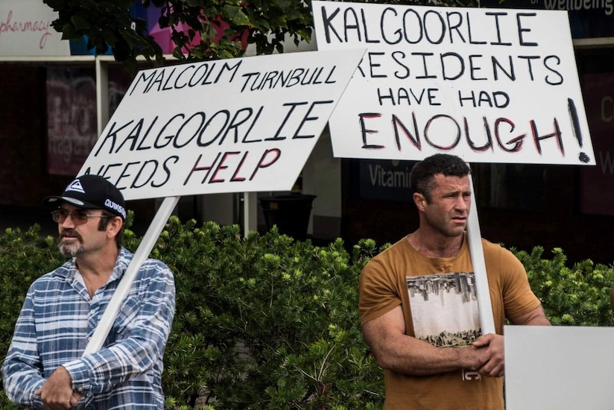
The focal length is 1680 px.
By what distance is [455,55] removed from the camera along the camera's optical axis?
714cm

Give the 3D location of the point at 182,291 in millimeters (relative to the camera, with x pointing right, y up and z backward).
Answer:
(-675, -473, -9144)

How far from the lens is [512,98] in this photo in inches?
272

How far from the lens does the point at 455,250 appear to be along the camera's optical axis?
5616 mm

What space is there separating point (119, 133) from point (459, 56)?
5.02 ft

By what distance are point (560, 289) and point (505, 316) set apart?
293cm

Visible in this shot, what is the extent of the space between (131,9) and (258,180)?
49.9 feet

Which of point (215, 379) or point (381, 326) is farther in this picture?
point (215, 379)

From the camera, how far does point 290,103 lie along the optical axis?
6.03 meters

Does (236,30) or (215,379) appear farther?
(236,30)

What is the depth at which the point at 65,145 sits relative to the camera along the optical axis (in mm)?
25696

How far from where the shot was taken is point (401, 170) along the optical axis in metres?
20.6

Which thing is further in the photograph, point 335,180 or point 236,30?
point 335,180

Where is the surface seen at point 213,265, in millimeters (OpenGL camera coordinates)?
(-523, -339, -9387)

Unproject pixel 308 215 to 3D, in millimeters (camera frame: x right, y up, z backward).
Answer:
(24, -132, -22061)

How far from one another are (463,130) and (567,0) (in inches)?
407

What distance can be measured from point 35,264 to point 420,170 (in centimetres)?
478

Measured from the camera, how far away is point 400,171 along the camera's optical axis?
20.6m

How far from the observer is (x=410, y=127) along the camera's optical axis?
6.72 metres

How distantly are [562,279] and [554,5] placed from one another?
8.15 metres

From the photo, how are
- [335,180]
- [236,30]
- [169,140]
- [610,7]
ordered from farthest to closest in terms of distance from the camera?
1. [335,180]
2. [610,7]
3. [236,30]
4. [169,140]

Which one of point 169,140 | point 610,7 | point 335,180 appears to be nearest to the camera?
point 169,140

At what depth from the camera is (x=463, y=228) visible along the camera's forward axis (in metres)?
5.52
